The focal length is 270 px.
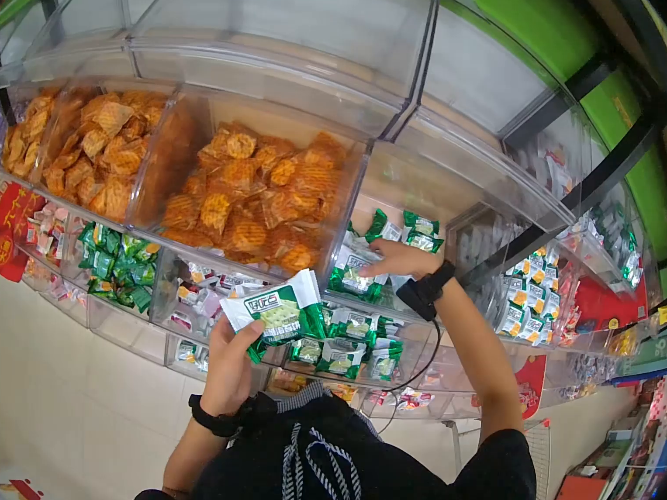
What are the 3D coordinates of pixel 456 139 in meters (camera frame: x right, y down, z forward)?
(0.116, -0.103, 0.219)

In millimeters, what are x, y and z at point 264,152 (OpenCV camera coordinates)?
(-128, -184, 472)

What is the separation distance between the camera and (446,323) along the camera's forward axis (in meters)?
0.332

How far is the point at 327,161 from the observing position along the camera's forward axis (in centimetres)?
47.0

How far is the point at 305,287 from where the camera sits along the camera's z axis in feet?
0.957

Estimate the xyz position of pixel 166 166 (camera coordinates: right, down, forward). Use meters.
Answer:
(-0.279, -0.142, 0.373)

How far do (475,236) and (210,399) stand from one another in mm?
596

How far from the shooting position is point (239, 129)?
43.7cm

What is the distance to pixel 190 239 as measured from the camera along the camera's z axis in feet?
1.121

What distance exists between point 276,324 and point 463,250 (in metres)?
0.504

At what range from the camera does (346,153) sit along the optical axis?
0.464 m

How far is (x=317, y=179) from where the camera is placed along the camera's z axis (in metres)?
0.442

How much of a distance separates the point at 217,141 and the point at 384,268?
376mm

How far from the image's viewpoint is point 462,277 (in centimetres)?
57.4

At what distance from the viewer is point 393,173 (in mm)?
589

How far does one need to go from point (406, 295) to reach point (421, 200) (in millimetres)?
259
